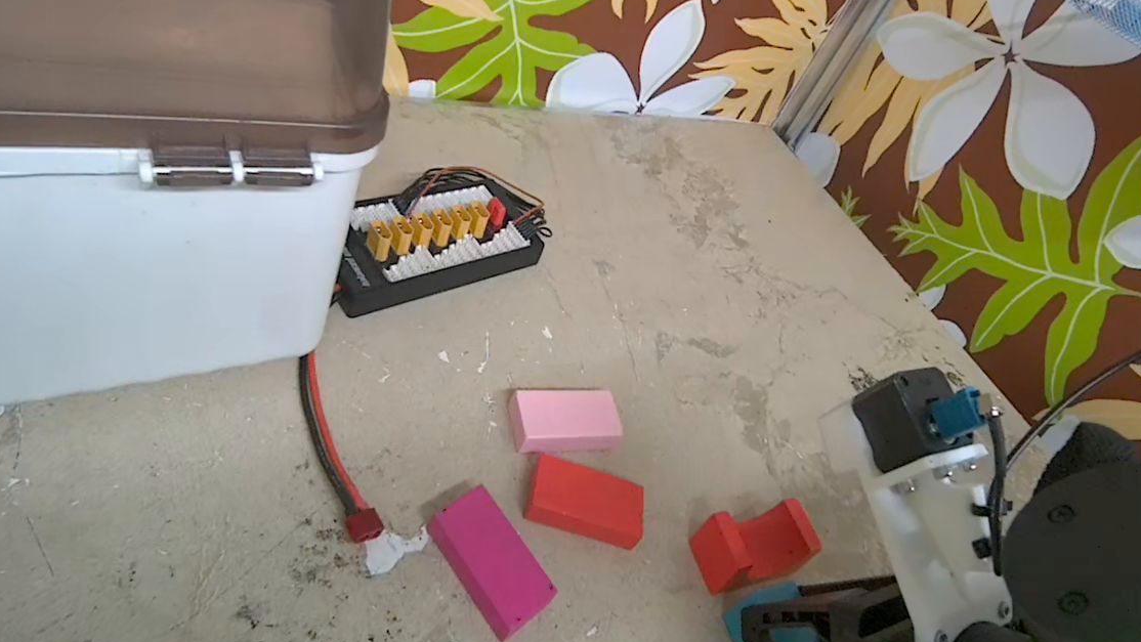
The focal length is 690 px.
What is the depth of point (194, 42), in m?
0.211
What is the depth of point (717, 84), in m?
0.749
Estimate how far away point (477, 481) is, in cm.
34.9
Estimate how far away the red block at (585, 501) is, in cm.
35.7
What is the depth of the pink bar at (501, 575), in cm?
29.3
